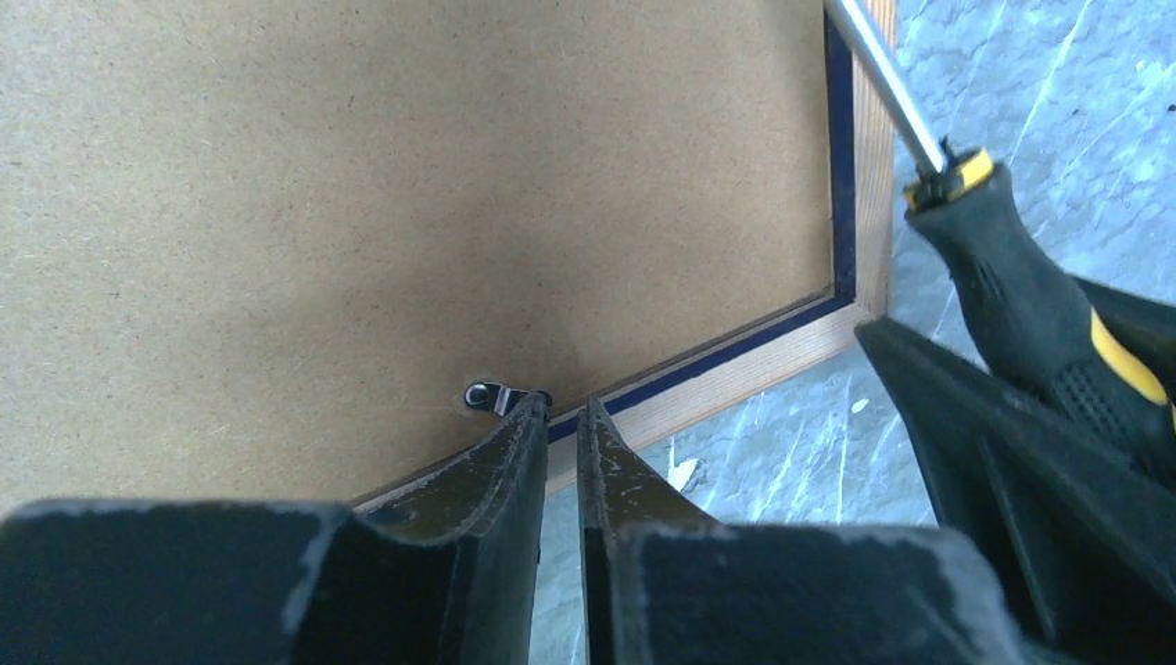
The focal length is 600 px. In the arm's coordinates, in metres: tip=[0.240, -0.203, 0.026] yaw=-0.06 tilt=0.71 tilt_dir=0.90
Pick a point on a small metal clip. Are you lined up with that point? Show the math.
Small metal clip: pixel (486, 398)
Where the gripper would land if it went straight down: (548, 393)
Offset right in the image ≈ -0.017 m
Offset up in the image ≈ 0.002 m
Image right, in the arm's axes = (cos(yaw), sin(yaw)) = (cos(-0.06), sin(-0.06)) = (0.998, -0.060)
Image up, in the arm's axes = (-sin(yaw), cos(yaw)) = (0.060, 0.998)
Move = offset right · image right + offset up · image up = -0.017 · (0.998, -0.060) + 0.002 · (0.060, 0.998) = (-0.017, 0.003) m
Target = tip + move = (0.240, -0.203) + (-0.017, 0.003) = (0.223, -0.200) m
Length of the move = √((-0.017)² + 0.003²) = 0.017 m
Lined up (within 0.02 m)? 0.017 < 0.02, so yes
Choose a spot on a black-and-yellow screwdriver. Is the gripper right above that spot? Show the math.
Black-and-yellow screwdriver: pixel (1014, 298)
Where the gripper would land if it went straight down: (548, 393)
Offset right in the image ≈ 0.077 m
Offset up in the image ≈ 0.034 m
Image right, in the arm's axes = (cos(yaw), sin(yaw)) = (cos(-0.06), sin(-0.06)) = (0.998, -0.060)
Image up, in the arm's axes = (-sin(yaw), cos(yaw)) = (0.060, 0.998)
Move = offset right · image right + offset up · image up = 0.077 · (0.998, -0.060) + 0.034 · (0.060, 0.998) = (0.079, 0.029) m
Target = tip + move = (0.240, -0.203) + (0.079, 0.029) = (0.319, -0.174) m
Length of the move = √(0.079² + 0.029²) = 0.084 m
Lined up (within 0.02 m)? 0.084 ≥ 0.02, so no
